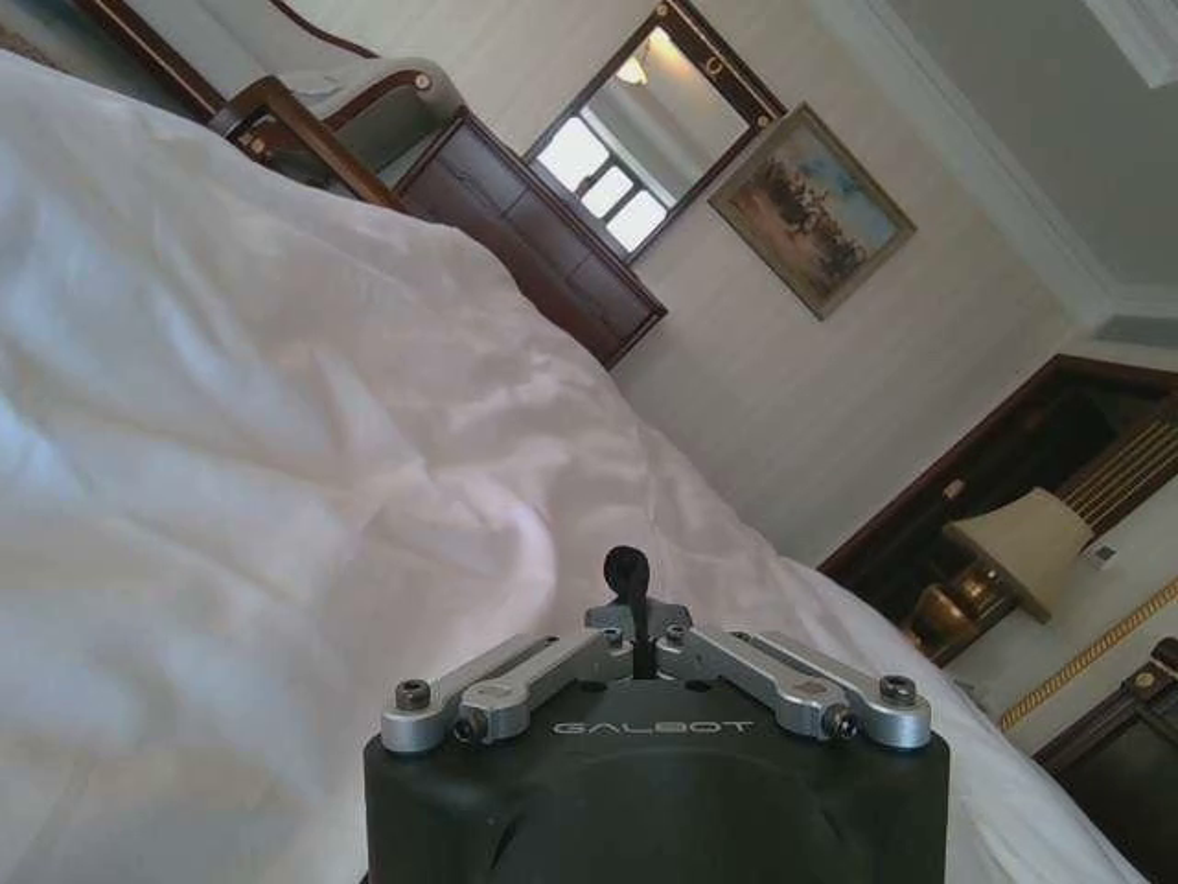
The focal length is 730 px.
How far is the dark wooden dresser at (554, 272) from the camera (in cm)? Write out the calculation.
Actual span ~ 111.7 cm
Edge pixels: (428, 151), (631, 347)
Span in the image = sqrt((631 - 428)**2 + (347 - 151)**2) = 282 px
Distance from the camera = focal length * actual span / span in the image = 730 * 111.7 / 282 = 289.2 cm
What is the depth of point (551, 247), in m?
2.934
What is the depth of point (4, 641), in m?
0.155
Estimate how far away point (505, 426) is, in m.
0.599
